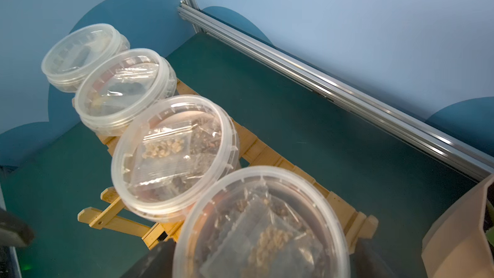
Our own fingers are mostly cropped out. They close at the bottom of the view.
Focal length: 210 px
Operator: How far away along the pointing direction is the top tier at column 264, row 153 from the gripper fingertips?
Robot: About 9.4 cm.
